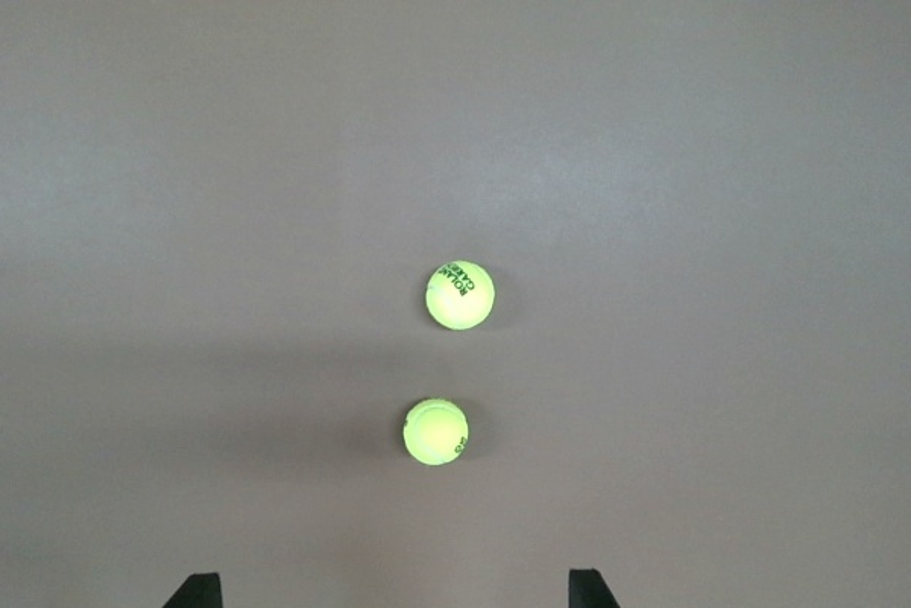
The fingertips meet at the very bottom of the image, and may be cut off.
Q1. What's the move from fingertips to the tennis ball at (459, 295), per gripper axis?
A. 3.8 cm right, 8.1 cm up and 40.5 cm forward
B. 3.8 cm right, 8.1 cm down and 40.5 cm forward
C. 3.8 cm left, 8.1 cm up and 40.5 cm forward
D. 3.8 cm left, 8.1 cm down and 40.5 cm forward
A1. A

